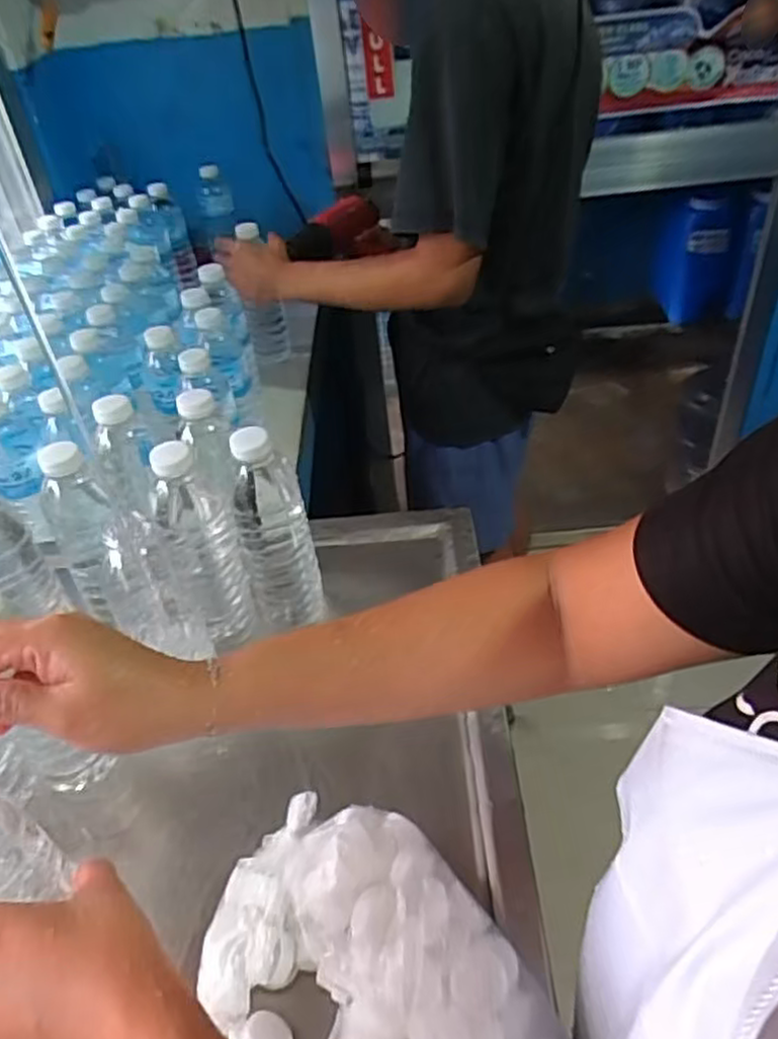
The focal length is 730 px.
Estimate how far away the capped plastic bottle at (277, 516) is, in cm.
64.1
